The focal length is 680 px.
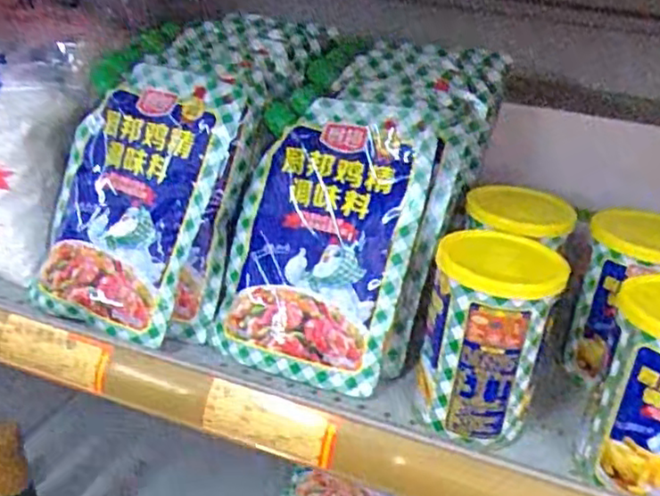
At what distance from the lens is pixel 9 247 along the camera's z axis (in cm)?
51.9

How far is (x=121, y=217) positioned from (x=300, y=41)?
19.1cm

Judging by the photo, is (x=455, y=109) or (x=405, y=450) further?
(x=455, y=109)

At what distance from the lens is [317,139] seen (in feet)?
1.52

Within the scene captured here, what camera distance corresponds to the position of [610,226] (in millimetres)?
453

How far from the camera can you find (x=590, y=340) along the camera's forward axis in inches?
18.81

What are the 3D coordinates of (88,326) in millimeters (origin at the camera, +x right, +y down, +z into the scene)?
(-169, 55, 477)

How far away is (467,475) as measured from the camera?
1.296 feet

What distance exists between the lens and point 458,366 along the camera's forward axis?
39.7 centimetres

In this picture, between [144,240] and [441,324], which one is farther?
[144,240]

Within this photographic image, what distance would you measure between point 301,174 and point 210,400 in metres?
0.16

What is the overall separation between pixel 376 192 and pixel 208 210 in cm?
12.0

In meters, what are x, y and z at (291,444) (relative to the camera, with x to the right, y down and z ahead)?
(-0.024, 0.121, 0.421)

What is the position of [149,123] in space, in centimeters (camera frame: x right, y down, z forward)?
(-12.4, -8.5, 46.9)

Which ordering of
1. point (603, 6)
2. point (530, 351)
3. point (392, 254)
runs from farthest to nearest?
point (603, 6), point (392, 254), point (530, 351)

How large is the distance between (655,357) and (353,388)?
184 millimetres

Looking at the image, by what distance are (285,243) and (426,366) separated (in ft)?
0.42

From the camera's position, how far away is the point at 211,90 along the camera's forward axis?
1.491 feet

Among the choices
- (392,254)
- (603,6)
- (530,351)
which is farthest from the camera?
(603,6)

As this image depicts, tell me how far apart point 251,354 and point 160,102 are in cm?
18.6

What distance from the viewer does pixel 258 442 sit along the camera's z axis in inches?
16.84

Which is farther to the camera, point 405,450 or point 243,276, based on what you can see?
point 243,276

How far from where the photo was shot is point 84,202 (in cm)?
49.3
